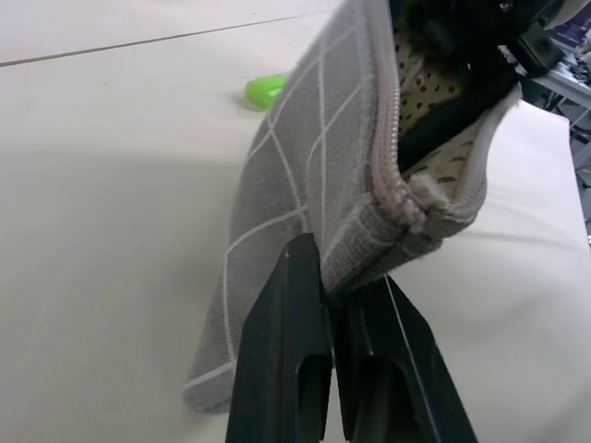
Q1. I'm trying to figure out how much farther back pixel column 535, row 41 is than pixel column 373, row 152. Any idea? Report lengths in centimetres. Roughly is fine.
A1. Pixel column 535, row 41 is farther by 7 centimeters.

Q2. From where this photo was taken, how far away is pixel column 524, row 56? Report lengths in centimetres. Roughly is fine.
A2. 14 centimeters, roughly.

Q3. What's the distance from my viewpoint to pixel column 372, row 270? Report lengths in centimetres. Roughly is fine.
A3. I'd say 6 centimeters.

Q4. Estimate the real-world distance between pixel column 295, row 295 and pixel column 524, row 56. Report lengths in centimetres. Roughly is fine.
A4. Somewhere around 14 centimeters.

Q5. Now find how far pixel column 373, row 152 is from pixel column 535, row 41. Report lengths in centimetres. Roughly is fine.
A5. About 12 centimeters apart.

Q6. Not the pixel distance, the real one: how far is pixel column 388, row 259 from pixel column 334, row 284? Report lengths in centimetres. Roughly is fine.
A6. Around 1 centimeter, point to point.

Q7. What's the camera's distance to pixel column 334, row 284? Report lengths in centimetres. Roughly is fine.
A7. Depth: 7 centimeters.

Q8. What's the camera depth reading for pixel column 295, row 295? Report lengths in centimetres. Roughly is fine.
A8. About 6 centimeters from the camera.

